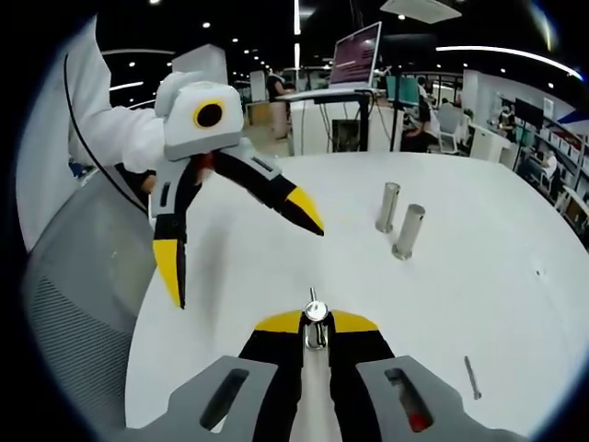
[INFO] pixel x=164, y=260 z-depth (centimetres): 10.8
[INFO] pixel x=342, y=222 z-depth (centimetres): 27.0
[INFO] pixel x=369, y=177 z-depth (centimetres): 37.7
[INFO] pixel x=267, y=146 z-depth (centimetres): 314.8
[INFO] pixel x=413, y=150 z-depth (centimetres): 190.3
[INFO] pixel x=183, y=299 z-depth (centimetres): 11.0
